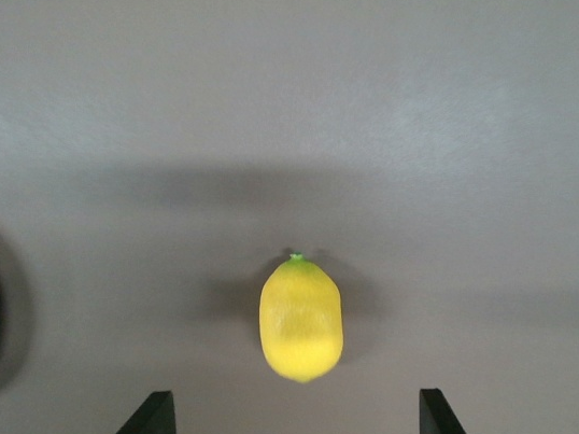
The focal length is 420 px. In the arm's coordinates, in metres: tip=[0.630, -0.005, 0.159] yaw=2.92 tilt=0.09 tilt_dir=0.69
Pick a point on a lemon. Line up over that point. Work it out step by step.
Lemon: at (299, 319)
Spot straight below the gripper: (317, 299)
Offset right in the picture ~ -0.012 m
Offset up in the picture ~ -0.012 m
Picture right, in the arm's axes = (cos(yaw), sin(yaw)) = (cos(2.92), sin(2.92)) = (-0.976, 0.220)
Picture up, in the arm's axes = (-sin(yaw), cos(yaw)) = (-0.220, -0.976)
Move = offset right * picture right + offset up * picture up = -0.012 * (-0.976, 0.220) + (-0.012) * (-0.220, -0.976) = (0.014, 0.009) m
Target = tip + move = (0.630, -0.005) + (0.014, 0.009) = (0.644, 0.004) m
Length of the move = sqrt(0.014**2 + 0.009**2) = 0.017 m
Lined up to begin with (within 0.02 m)? 0.017 < 0.02, so yes
